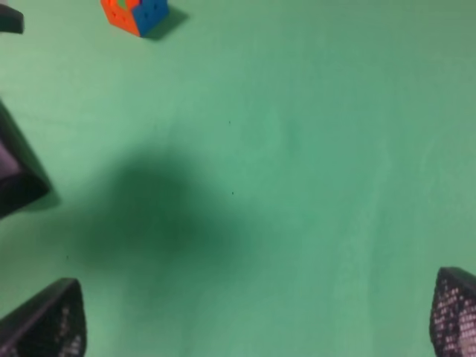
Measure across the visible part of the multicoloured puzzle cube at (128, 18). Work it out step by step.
Real span ≈ 6.9 cm
Opposite edges: (107, 18), (163, 18)
Span in the image = 163 - 107 = 56 px
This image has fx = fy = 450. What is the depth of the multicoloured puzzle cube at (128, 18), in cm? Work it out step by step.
Distance = focal length × real span / span in the image = 450 × 6.9 / 56 = 55.4 cm
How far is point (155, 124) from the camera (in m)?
0.47
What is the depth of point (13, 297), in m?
0.38
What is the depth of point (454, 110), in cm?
44.5
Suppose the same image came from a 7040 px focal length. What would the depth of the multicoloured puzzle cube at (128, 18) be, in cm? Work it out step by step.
Distance = focal length × real span / span in the image = 7040 × 6.9 / 56 = 867.4 cm
